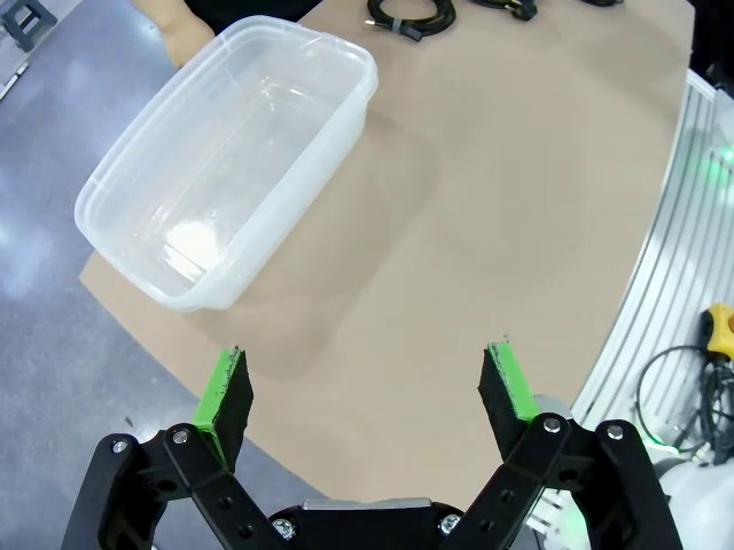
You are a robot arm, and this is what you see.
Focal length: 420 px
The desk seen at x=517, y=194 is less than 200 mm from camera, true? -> no
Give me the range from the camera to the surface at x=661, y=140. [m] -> 0.487 m
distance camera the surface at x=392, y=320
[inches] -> 17.4 in
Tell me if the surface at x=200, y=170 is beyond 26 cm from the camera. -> yes
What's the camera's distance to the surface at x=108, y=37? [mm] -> 1809 mm
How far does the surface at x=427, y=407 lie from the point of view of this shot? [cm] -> 41.7 cm
